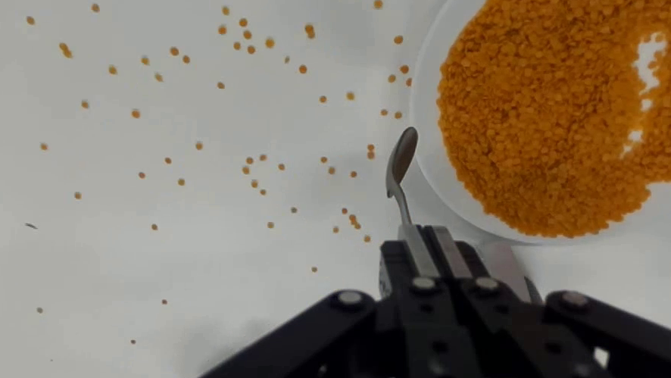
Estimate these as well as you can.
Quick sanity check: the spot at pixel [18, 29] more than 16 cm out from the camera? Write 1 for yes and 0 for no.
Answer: 1
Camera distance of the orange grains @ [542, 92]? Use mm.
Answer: Estimated at 280 mm.
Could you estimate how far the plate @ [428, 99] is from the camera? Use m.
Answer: Somewhere near 0.283 m.
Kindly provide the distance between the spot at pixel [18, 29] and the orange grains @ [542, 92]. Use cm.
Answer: Approximately 28.5 cm.
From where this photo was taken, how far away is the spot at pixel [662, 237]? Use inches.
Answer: Close to 13.4 in.
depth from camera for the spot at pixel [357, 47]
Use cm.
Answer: Approximately 28.2 cm.
